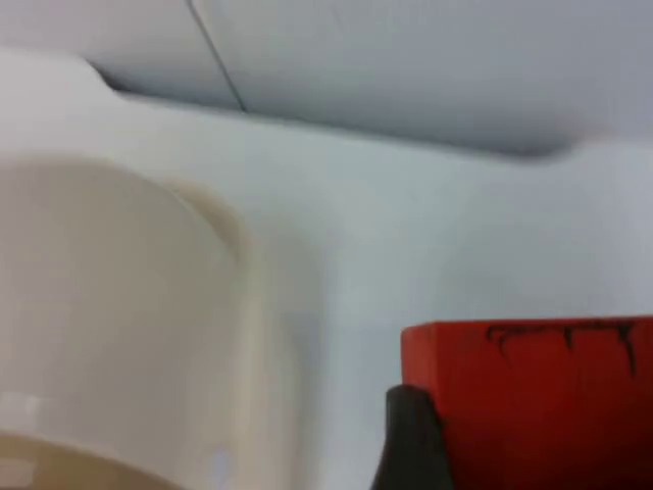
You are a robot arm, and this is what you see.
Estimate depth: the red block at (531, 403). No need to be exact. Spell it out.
ten centimetres
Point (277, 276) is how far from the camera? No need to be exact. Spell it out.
forty-seven centimetres
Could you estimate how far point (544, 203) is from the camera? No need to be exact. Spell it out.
forty-five centimetres
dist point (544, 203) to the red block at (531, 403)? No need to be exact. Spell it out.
thirty-seven centimetres
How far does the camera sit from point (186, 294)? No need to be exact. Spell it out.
forty-six centimetres
